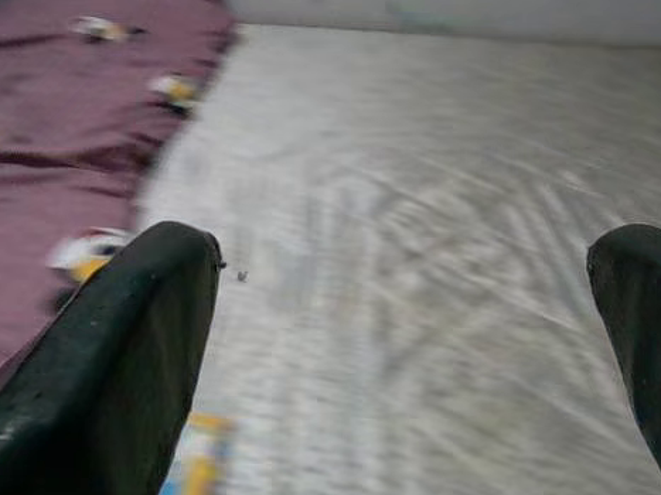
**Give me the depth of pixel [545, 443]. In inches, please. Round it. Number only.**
17

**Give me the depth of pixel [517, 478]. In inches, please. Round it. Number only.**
16

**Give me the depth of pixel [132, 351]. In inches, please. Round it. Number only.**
3

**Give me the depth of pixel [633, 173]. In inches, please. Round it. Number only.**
32

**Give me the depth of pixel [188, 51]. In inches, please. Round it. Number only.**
41

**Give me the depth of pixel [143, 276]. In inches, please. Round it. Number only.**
3

